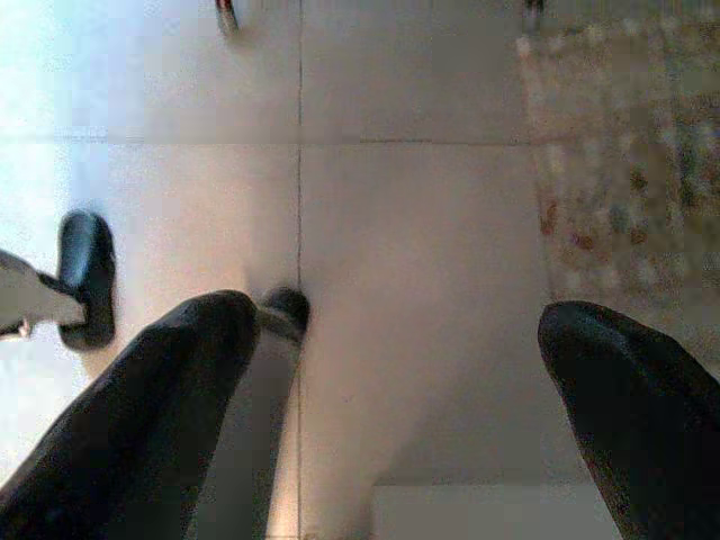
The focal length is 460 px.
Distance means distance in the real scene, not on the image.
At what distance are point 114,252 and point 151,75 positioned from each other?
0.833 feet

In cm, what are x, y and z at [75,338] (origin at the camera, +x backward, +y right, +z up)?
(-60.9, -38.5, -9.8)

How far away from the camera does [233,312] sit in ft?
0.304

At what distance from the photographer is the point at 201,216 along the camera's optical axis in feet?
2.073

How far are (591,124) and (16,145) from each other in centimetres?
82.0

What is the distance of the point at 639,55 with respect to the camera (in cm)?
64.5

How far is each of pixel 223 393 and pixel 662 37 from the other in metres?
0.805

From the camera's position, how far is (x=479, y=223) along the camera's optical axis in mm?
642

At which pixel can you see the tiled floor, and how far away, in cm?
(416,224), 63.5 cm

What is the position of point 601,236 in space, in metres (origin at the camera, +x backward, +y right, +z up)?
(-0.647, 0.347, 0.041)

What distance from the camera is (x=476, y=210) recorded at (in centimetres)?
64.1

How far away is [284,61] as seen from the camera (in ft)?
2.062

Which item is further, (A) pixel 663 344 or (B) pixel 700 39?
(B) pixel 700 39

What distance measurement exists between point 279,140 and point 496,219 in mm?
326

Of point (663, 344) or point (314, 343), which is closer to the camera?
point (663, 344)

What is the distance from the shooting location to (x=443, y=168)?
637mm

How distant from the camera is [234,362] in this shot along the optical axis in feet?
0.300

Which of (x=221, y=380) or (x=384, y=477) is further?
(x=384, y=477)
